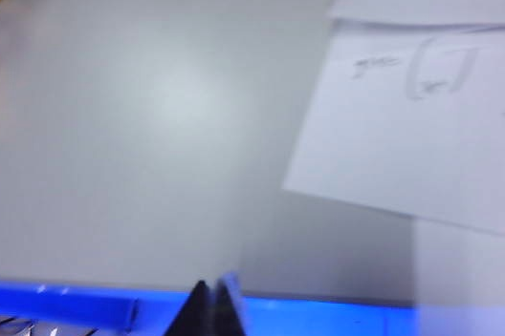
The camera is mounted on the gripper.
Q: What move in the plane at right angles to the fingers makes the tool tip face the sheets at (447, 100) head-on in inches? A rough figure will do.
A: right 3 and up 1
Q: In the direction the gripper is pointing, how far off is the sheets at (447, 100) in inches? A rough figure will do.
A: 2
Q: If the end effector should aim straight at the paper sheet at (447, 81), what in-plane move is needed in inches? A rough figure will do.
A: right 3 and up 1
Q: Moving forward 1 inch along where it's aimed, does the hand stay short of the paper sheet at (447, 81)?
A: Yes.
